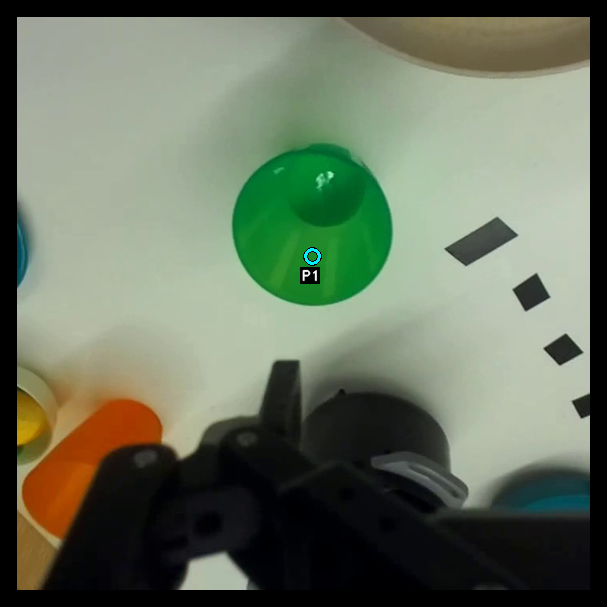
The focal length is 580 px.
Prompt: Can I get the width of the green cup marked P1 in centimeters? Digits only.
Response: 8.5

